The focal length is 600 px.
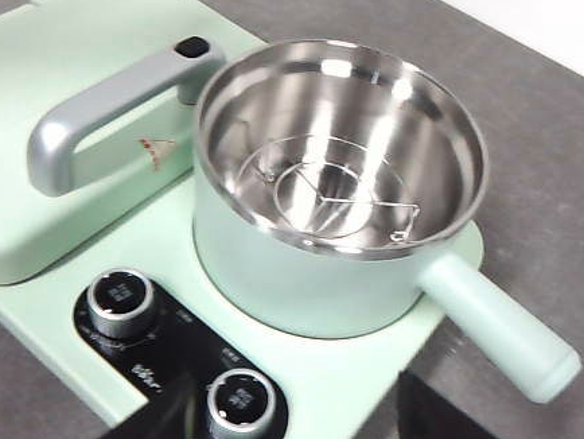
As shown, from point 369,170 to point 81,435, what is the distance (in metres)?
0.23

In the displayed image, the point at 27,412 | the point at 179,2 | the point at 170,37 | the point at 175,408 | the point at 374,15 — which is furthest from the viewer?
the point at 374,15

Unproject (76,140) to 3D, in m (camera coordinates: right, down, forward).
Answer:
(-0.112, -0.041, 0.320)

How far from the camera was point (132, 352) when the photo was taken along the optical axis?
0.31 metres

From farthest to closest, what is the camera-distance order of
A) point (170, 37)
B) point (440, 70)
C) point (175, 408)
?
point (440, 70), point (170, 37), point (175, 408)

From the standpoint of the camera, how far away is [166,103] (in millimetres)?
375

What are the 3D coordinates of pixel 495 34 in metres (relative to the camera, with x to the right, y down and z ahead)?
(0.223, -0.202, 0.677)

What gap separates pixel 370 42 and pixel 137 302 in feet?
1.38

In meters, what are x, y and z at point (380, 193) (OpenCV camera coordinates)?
(0.054, -0.016, 0.375)

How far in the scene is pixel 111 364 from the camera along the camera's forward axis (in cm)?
30.9

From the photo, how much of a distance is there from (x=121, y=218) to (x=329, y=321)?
14.3cm

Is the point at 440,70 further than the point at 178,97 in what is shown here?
Yes

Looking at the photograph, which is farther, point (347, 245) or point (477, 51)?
point (477, 51)

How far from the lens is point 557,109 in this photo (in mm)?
604

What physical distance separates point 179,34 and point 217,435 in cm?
28.3

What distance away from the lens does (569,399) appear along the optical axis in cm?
40.0

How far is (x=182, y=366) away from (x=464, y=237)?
0.655ft

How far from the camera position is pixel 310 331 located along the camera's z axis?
332 millimetres

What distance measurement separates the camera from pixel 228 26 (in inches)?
17.90

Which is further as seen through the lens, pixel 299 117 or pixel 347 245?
pixel 299 117

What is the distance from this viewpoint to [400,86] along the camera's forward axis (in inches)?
13.86

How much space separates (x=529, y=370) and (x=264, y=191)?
0.586 ft

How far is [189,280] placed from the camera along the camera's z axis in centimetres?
35.0
